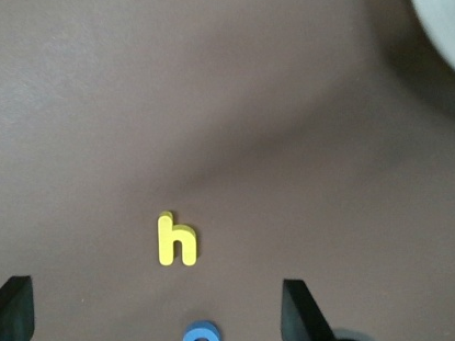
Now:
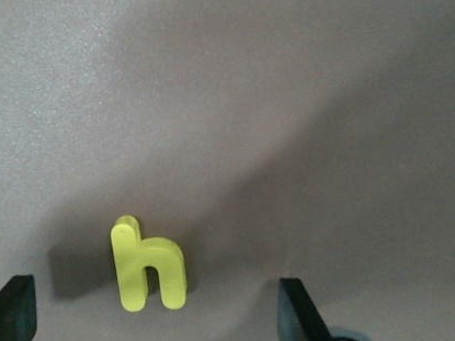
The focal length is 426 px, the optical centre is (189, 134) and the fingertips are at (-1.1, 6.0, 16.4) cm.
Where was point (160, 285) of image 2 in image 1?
[182, 251]
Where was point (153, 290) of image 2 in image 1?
[176, 254]
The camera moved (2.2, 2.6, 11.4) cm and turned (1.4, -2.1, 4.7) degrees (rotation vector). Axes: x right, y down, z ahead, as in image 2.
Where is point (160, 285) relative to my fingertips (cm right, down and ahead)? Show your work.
Same point in image 1: (182, 251)
Lens distortion: small
Without the rotation = (182, 251) rotated by (-1.4, 2.1, -4.7) degrees = (208, 262)
Shift in x = 208 - 160 = 48 px
Pixels from centre = 208 - 189 = 19 px
Depth = (focal length * move right - pixels from centre * move ahead) / shift = (426 * 2.2 - 19 * 11.4) / 48 = (937.2 - 216.6) / 48 = 720.6 / 48 = 15.0 cm
Right of the camera = (x - centre x) * depth / focal length = (160 - 189) * 15.0 / 426 = -1.0 cm
Down from the camera = (y - centre y) * depth / focal length = (285 - 134) * 15.0 / 426 = 5.3 cm
From the fingertips = (right, down, depth) - fingertips = (-1.0, 5.3, 15.0) - (-1.1, 6.0, 16.4) = (0.1, -0.7, -1.4) cm
Between the fingers? yes
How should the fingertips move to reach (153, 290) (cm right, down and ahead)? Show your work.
Same point in image 1: (176, 254)
Lens distortion: small
Without the rotation = (176, 254) rotated by (-1.4, 2.1, -4.7) degrees = (202, 265)
Shift in x = 202 - 153 = 49 px
Pixels from centre = 202 - 189 = 13 px
Depth = (focal length * move right - pixels from centre * move ahead) / shift = (426 * 2.2 - 13 * 11.4) / 49 = (937.2 - 148.2) / 49 = 789 / 49 = 16.1 cm
Right of the camera = (x - centre x) * depth / focal length = (153 - 189) * 16.1 / 426 = -1.4 cm
Down from the camera = (y - centre y) * depth / focal length = (290 - 134) * 16.1 / 426 = 5.9 cm
From the fingertips = (right, down, depth) - fingertips = (-1.4, 5.9, 16.1) - (-1.1, 6.0, 16.4) = (-0.3, -0.1, -0.3) cm
Between the fingers? yes
